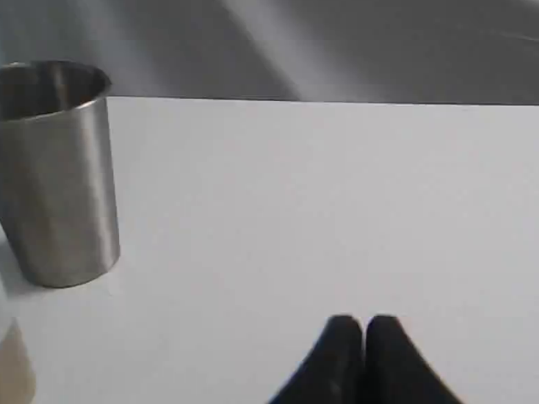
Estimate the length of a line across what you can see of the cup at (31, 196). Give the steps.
True size ≈ 13.8 cm
Edge pixels: (24, 62), (36, 284)
Apparent size = √((36 - 24)² + (284 - 62)²) = 222 px
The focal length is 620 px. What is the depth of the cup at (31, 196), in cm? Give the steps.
Depth = focal length · true size / apparent size = 620 · 13.8 / 222 = 38.5 cm
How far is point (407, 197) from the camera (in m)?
0.537
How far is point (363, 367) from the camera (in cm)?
9.9
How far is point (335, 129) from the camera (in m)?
0.643
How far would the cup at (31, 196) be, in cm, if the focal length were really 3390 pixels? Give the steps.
Depth = focal length · true size / apparent size = 3390 · 13.8 / 222 = 210.7 cm
